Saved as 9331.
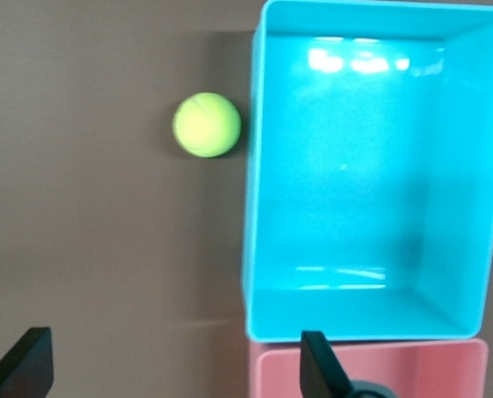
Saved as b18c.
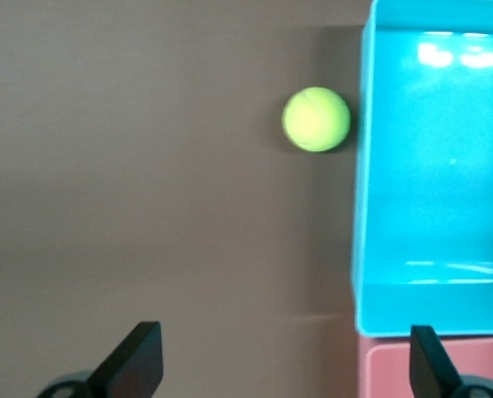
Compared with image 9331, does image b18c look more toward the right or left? Left
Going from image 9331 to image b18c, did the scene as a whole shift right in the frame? Yes
